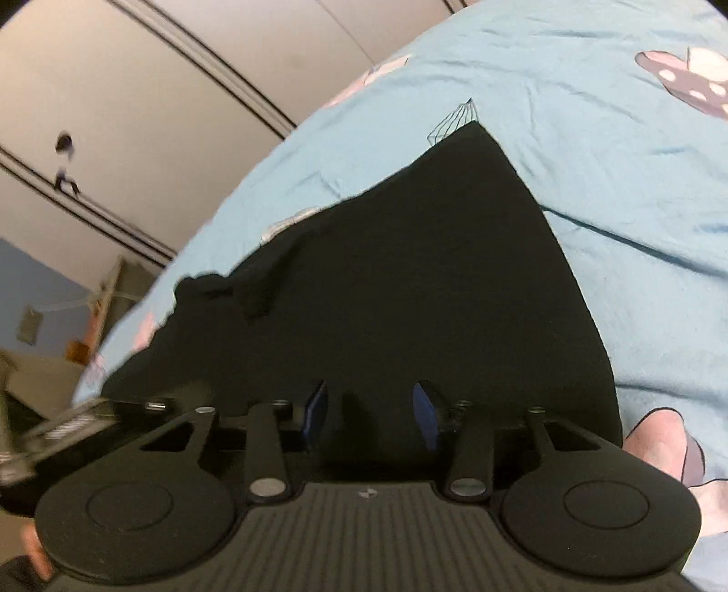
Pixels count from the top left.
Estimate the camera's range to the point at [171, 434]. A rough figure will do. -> 3 in.
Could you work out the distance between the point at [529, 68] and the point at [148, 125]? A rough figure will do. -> 46 in.
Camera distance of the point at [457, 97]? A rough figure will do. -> 10 in.
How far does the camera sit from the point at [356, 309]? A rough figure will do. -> 7 in.
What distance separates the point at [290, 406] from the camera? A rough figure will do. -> 4 in.
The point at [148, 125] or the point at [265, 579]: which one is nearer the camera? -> The point at [265, 579].
